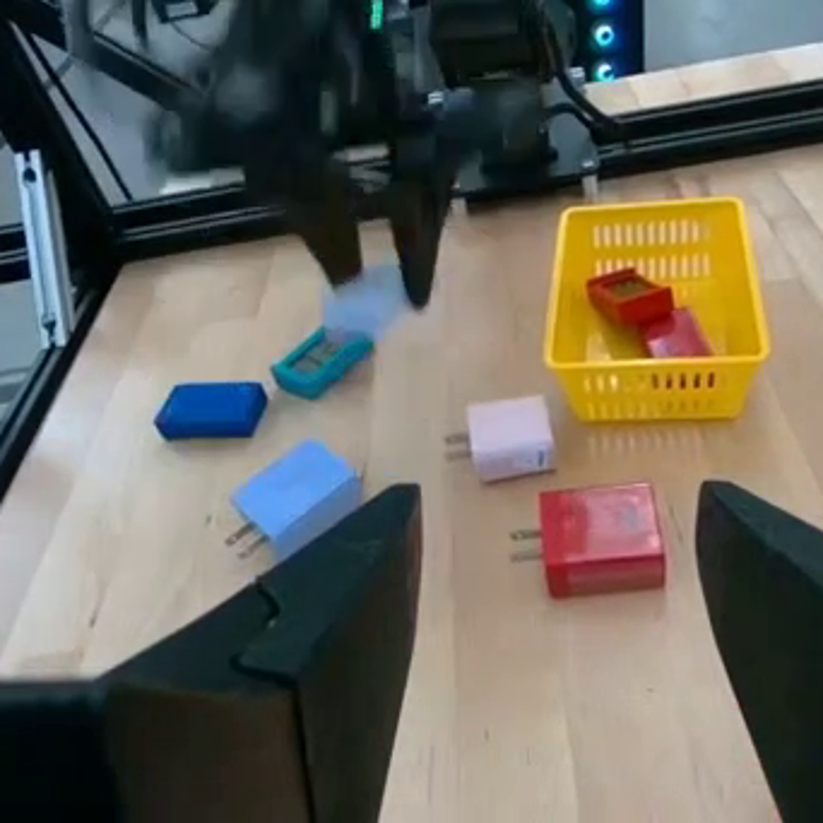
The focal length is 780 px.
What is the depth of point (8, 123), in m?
0.577
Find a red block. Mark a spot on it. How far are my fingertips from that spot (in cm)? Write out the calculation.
Where the fingertips would meet: at (571, 518), depth ≈ 10.9 cm
Red block: at (597, 537), depth ≈ 35.8 cm
Forward = object depth - fingertip depth = 35.8 - 10.9 = 24.9 cm
Right of the fingertips ≈ 3.6 cm
Down from the fingertips ≈ 5.1 cm
Distance = √(forward² + right² + down²) = √(24.9² + 3.6² + 5.1²) = 25.7 cm
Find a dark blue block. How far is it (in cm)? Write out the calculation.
Location: (212, 410)
Edges: (157, 412), (265, 407)
Span in the image = √((265 - 157)² + (412 - 407)²) = 108 px
True span ≈ 6.9 cm
Distance = focal length × true span / span in the image = 780 × 6.9 / 108 = 49.8 cm
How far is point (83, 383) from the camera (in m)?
0.550
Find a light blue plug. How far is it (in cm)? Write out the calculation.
Location: (297, 492)
Edges: (253, 529), (347, 462)
Span in the image = √((347 - 253)² + (529 - 462)²) = 115 px
True span ≈ 5.8 cm
Distance = focal length × true span / span in the image = 780 × 5.8 / 115 = 39.3 cm
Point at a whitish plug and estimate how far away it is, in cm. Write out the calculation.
Location: (508, 439)
Edges: (470, 445), (551, 431)
Span in the image = √((551 - 470)² + (445 - 431)²) = 82 px
True span ≈ 4.3 cm
Distance = focal length × true span / span in the image = 780 × 4.3 / 82 = 40.9 cm
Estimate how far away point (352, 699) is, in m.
0.073
